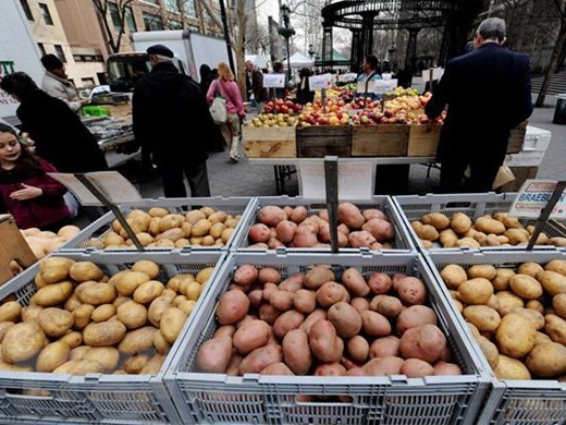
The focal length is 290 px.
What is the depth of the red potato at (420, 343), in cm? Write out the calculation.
Edge pixels: (399, 344), (446, 344)
Real size ~ 19.8 cm
Apparent size = 446 - 399 = 47 px
Depth = focal length * real size / apparent size = 290 * 19.8 / 47 = 122.2 cm
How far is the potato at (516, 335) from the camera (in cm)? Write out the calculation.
Edge pixels: (525, 316), (506, 355)
Real size ~ 19.0 cm
Apparent size = sqrt((525 - 506)**2 + (355 - 316)**2) = 43 px
Depth = focal length * real size / apparent size = 290 * 19.0 / 43 = 128.1 cm
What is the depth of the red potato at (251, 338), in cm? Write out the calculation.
Edge pixels: (232, 336), (270, 336)
Real size ~ 17.5 cm
Apparent size = 270 - 232 = 38 px
Depth = focal length * real size / apparent size = 290 * 17.5 / 38 = 133.6 cm
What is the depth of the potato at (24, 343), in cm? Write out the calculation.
Edge pixels: (1, 343), (46, 343)
Real size ~ 20.0 cm
Apparent size = 46 - 1 = 45 px
Depth = focal length * real size / apparent size = 290 * 20.0 / 45 = 128.9 cm
